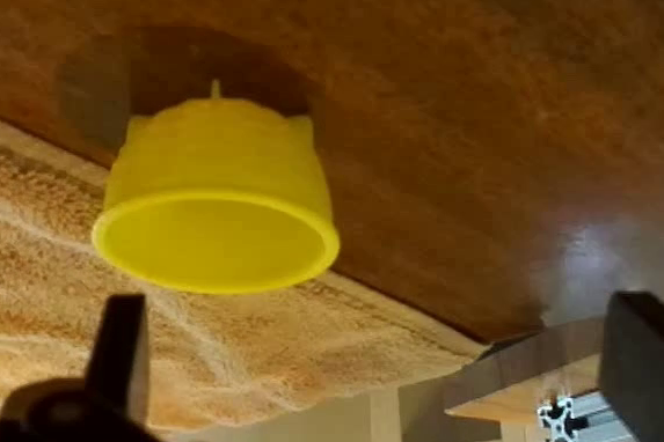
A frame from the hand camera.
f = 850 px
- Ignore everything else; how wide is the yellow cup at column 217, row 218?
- roughly 2.2 inches
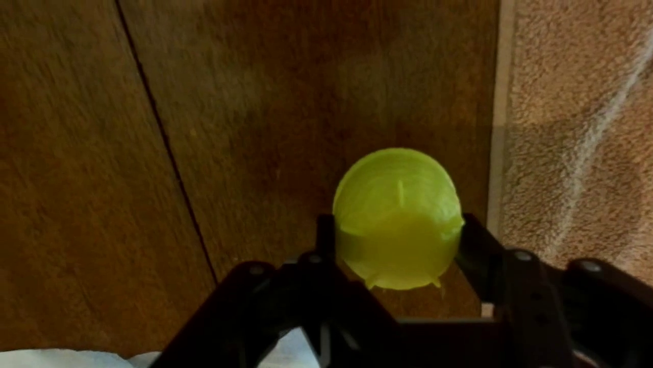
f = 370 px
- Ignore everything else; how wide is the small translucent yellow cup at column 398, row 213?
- roughly 1.9 inches
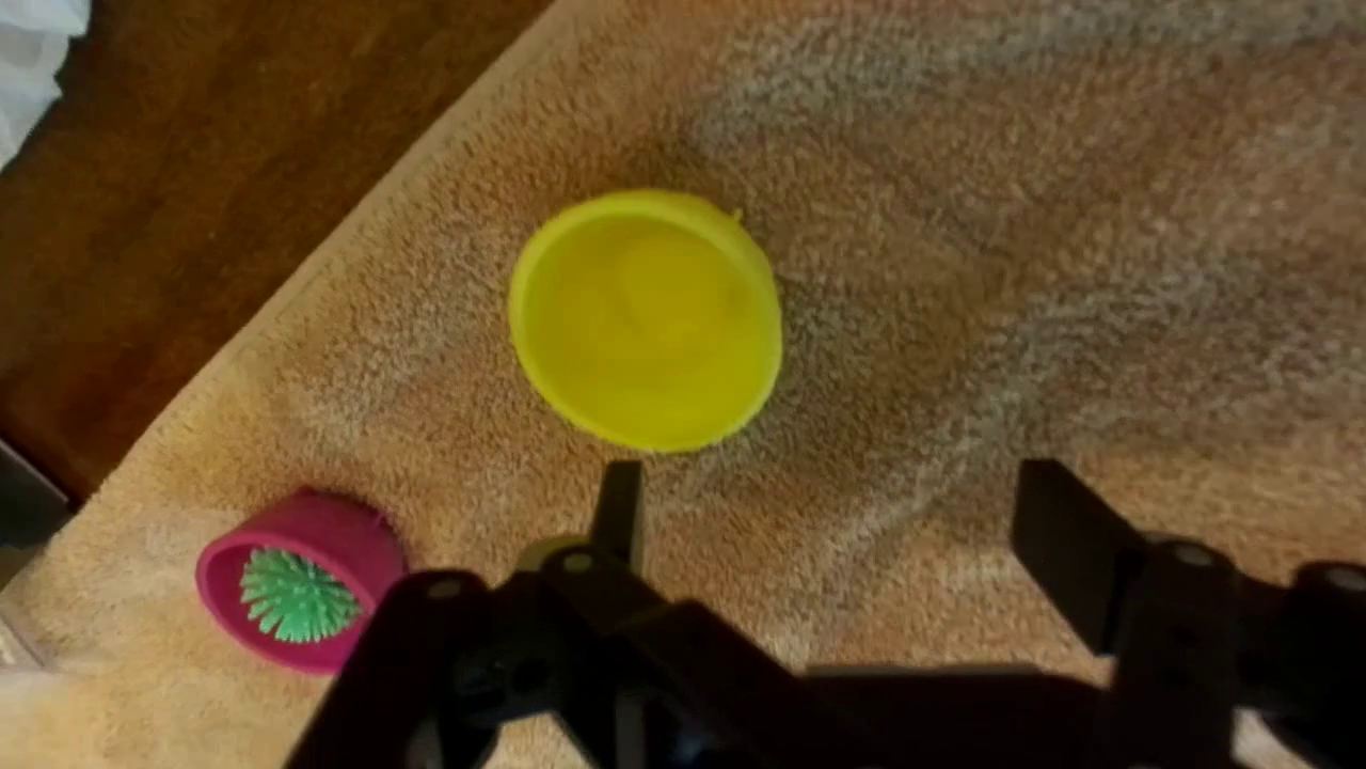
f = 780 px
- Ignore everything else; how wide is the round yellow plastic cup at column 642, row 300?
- roughly 2.4 inches
